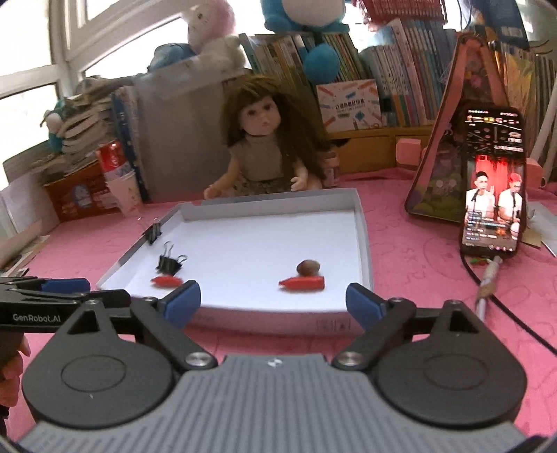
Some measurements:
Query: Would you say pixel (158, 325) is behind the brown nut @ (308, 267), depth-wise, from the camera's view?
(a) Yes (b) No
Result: (b) No
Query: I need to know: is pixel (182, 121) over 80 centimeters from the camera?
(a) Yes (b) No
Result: (b) No
